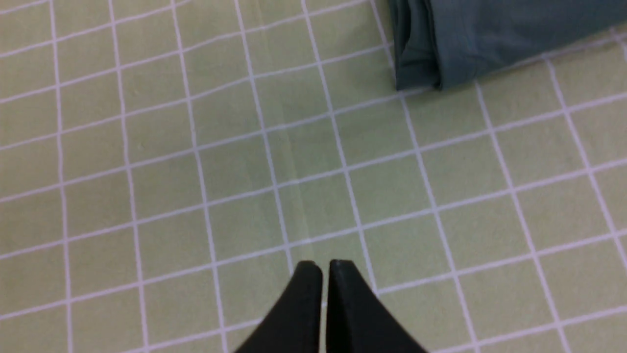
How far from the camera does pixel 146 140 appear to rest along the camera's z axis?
1.012 ft

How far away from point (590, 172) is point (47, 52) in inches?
15.33

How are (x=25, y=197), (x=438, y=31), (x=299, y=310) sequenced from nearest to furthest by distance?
(x=299, y=310), (x=438, y=31), (x=25, y=197)

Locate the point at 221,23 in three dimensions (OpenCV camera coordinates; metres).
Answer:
(-0.069, -0.117, 0.328)

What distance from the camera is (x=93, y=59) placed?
1.090 ft

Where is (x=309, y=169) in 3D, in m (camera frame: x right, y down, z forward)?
(-0.004, -0.008, 0.290)

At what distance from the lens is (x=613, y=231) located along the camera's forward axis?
0.261m

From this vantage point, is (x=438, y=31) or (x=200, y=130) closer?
(x=438, y=31)

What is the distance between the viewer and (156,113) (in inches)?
12.36

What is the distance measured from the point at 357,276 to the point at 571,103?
0.807 ft

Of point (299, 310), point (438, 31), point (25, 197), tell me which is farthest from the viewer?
point (25, 197)

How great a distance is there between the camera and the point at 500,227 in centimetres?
26.8

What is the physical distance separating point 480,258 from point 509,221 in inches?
1.12

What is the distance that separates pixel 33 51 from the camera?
1.118 ft

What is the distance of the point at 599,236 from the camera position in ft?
0.855

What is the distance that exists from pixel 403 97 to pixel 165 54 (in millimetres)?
176

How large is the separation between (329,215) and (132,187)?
136 mm

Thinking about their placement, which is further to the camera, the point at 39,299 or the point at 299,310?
the point at 39,299

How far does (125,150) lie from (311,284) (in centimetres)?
25.0

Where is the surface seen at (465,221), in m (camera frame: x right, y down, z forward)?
(0.091, 0.024, 0.270)

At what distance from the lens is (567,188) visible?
0.270m

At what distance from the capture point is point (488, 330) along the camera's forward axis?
25.2 cm

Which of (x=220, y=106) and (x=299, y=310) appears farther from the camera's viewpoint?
(x=220, y=106)
